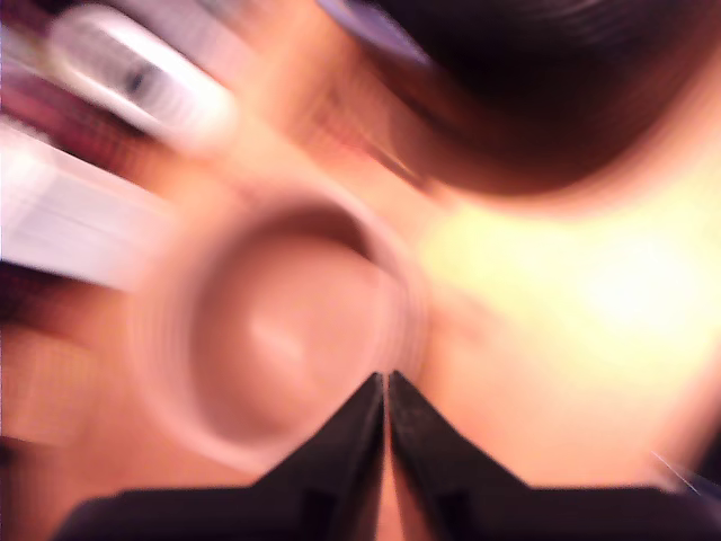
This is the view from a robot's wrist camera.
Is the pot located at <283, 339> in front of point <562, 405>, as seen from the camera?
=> no
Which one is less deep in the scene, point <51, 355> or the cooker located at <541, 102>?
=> the cooker located at <541, 102>
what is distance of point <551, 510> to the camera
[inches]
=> approx. 2.1 in
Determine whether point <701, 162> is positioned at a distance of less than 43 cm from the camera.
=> yes
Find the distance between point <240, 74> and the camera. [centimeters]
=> approx. 48.6 cm
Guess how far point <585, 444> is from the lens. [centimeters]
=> approx. 31.6 cm
